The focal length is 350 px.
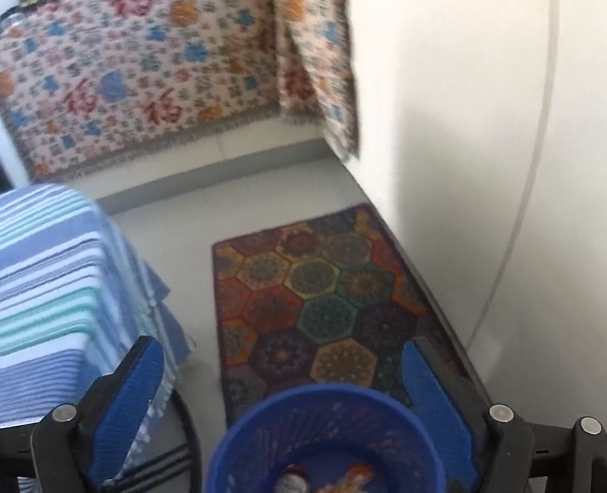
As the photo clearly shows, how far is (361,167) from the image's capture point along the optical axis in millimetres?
932

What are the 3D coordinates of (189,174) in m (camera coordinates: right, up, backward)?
(-0.389, 0.250, -1.158)

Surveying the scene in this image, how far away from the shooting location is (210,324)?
79.9cm

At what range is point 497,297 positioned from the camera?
49.3 centimetres

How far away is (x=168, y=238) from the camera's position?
1.053 metres

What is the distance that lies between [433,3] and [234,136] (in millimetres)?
829

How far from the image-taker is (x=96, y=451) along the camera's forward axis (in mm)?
58

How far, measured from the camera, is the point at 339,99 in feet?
2.717

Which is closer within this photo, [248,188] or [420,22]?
[420,22]

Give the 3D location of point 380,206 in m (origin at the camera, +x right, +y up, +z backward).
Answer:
(0.196, 0.101, -0.878)

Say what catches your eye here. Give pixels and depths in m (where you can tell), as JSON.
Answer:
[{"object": "crushed can", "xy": [292, 490]}, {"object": "blue mesh waste basket", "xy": [323, 490]}, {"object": "patterned rug", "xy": [323, 298], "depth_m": 0.823}]

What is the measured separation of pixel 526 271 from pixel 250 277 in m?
0.659

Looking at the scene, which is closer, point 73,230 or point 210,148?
point 73,230

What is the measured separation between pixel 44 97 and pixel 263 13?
0.728 metres

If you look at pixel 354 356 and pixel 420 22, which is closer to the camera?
pixel 420 22

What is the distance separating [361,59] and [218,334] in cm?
70.8

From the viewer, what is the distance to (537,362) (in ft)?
1.347

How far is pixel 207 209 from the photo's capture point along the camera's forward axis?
1.143 meters
